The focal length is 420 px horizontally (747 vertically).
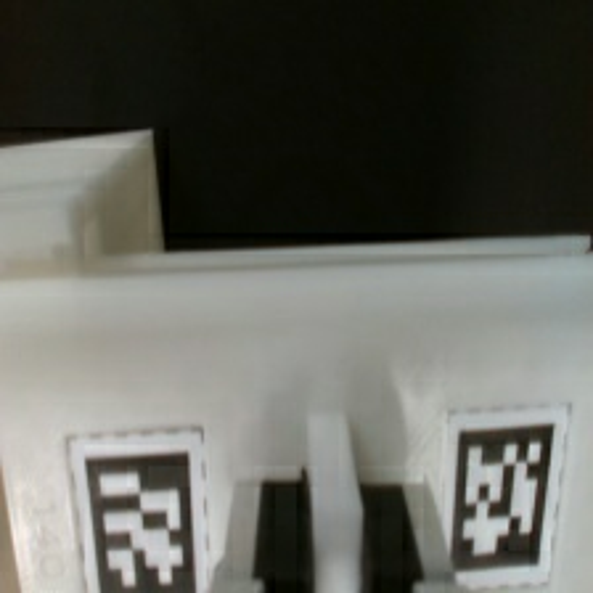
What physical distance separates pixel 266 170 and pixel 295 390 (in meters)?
0.042

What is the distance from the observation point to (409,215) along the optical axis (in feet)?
0.435

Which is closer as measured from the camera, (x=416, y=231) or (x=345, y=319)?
(x=345, y=319)

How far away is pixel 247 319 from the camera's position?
10.0 cm

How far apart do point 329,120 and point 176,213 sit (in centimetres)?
4.9

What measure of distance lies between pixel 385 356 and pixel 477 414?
2.7 centimetres

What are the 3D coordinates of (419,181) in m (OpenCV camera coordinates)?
(0.037, -0.019, 0.131)

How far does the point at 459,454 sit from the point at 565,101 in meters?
0.072

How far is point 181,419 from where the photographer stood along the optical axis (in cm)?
10.5

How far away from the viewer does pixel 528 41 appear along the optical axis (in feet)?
0.411

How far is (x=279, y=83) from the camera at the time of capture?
0.123 metres

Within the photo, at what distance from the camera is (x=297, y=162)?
127 millimetres

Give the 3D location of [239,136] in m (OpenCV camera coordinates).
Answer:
(-0.018, -0.026, 0.125)

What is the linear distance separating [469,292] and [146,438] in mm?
82

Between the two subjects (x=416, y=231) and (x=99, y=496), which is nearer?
(x=99, y=496)

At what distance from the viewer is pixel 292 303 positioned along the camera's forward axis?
100mm

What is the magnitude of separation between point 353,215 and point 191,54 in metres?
0.055

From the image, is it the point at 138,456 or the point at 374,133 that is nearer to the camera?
the point at 138,456

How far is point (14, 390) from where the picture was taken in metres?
0.100

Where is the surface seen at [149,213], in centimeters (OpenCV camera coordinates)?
(-4.4, -1.3, 12.2)

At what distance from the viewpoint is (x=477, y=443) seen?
0.110m
